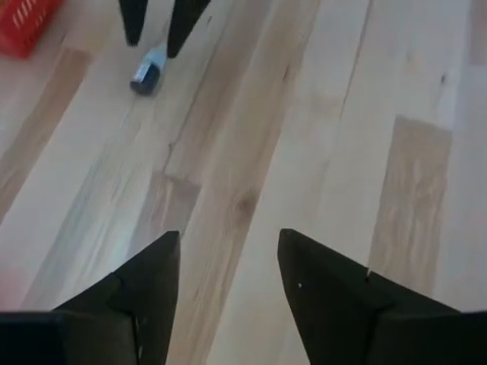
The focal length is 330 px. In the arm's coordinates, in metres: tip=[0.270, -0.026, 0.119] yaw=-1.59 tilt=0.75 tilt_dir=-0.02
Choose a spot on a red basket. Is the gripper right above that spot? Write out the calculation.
Red basket: at (8, 34)
Where the gripper would land: (218, 286)
Error right in the picture ≈ -0.167 m
Error up in the picture ≈ 0.188 m
Picture right, in the arm's axes = (cos(yaw), sin(yaw)) = (cos(-1.59), sin(-1.59)) = (-0.019, -1.000)
Picture up, in the arm's axes = (-sin(yaw), cos(yaw)) = (1.000, -0.019)
Move = error right × picture right + error up × picture up = -0.167 × (-0.019, -1.000) + 0.188 × (1.000, -0.019) = (0.191, 0.163) m
New position = tip + move = (0.270, -0.026) + (0.191, 0.163) = (0.461, 0.137) m
Length of the move = √(0.191² + 0.163²) = 0.251 m
Lined up (within 0.02 m)? 0.251 ≥ 0.02, so no
